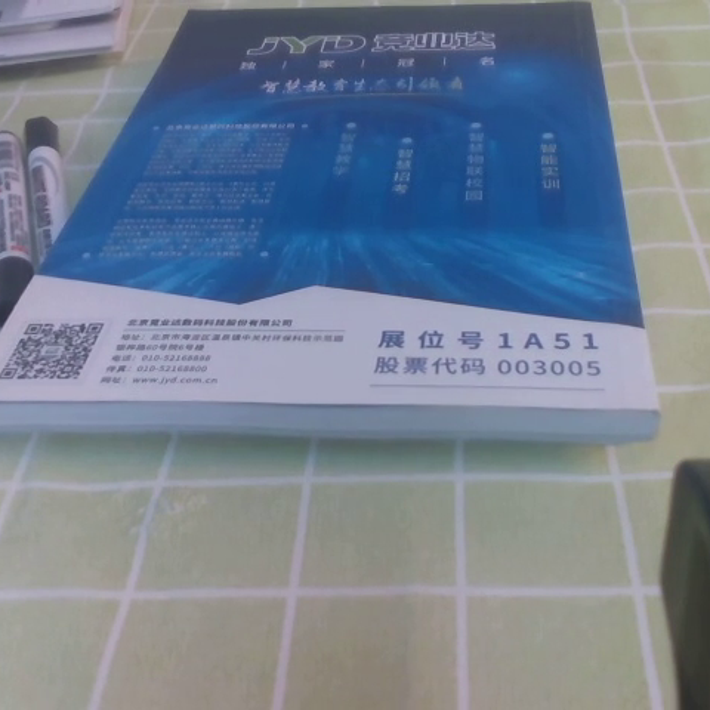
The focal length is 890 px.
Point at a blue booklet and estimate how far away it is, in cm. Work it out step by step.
Location: (360, 193)
Edge pixels: (65, 222), (626, 222)
Apparent size = 626 - 65 = 561 px
Actual size ≈ 20.6 cm
Distance = focal length * actual size / apparent size = 890 * 20.6 / 561 = 32.7 cm
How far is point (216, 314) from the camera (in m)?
0.294
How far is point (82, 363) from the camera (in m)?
0.283
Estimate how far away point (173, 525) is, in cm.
27.0
